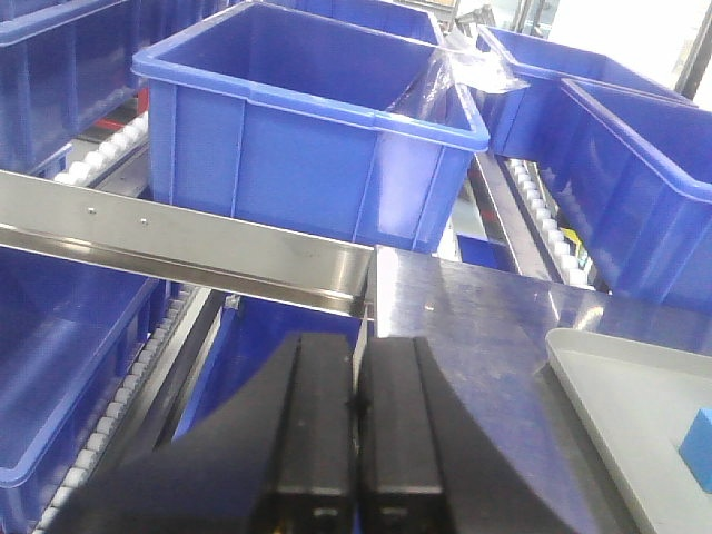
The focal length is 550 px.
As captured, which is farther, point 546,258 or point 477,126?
point 546,258

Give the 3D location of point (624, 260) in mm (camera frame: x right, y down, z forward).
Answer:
(313, 20, 628)

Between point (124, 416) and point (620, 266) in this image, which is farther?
point (124, 416)

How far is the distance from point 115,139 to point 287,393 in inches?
29.37

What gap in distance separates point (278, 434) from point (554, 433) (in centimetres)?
33.0

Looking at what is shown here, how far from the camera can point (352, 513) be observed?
74 millimetres

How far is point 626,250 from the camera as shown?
2.062ft

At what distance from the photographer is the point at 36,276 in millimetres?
1184

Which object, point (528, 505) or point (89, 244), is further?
point (89, 244)

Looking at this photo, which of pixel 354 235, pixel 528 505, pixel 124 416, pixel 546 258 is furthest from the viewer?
pixel 124 416

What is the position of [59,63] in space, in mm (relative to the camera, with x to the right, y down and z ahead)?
(-333, -207, 640)

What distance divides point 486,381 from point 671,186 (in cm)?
31.5

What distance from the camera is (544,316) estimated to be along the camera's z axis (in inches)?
20.19

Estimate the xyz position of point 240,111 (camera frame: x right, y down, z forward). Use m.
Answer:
(-0.103, -0.127, 0.533)

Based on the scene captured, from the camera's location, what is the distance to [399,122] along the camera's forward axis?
20.65 inches

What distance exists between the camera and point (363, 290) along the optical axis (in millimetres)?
636

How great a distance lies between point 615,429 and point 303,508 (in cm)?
36.2

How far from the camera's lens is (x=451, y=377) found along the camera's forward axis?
0.392 meters

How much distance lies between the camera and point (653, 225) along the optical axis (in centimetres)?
58.7

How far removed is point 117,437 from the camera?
1.001m

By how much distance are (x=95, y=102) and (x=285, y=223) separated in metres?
0.353

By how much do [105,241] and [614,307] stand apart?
55.5 cm

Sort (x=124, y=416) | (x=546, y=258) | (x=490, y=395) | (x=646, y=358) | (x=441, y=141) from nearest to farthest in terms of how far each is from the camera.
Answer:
(x=490, y=395), (x=646, y=358), (x=441, y=141), (x=546, y=258), (x=124, y=416)
